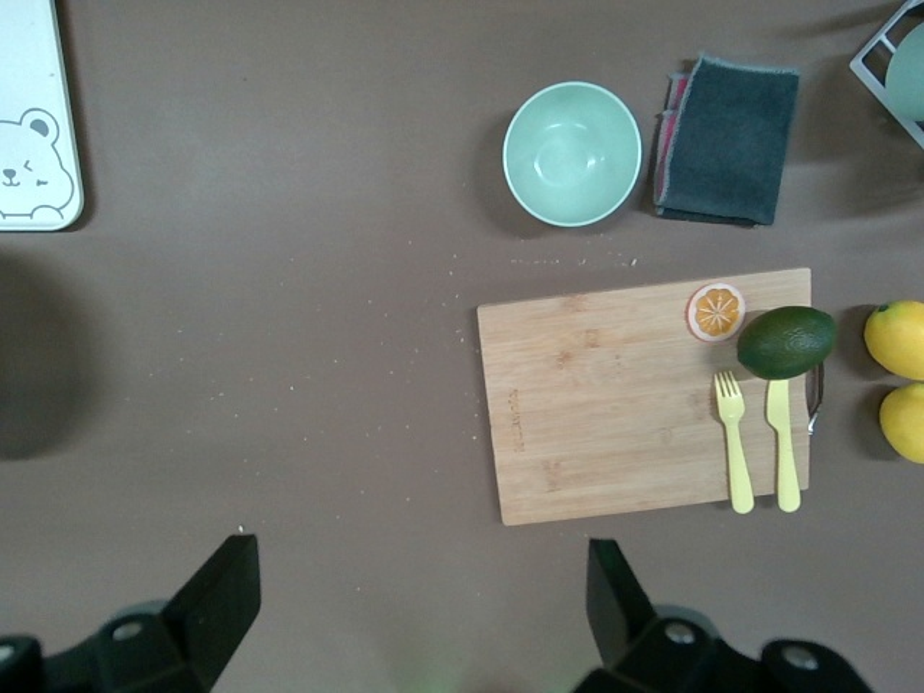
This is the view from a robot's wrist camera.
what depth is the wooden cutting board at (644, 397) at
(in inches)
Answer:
about 22.2 in
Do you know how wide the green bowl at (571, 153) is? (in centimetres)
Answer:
about 12.1 cm
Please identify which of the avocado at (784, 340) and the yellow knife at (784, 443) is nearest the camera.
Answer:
the avocado
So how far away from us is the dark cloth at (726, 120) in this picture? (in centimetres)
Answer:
about 50.8 cm
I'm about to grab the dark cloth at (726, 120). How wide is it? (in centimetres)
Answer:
about 12.0 cm
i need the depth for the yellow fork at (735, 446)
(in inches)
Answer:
about 22.4 in
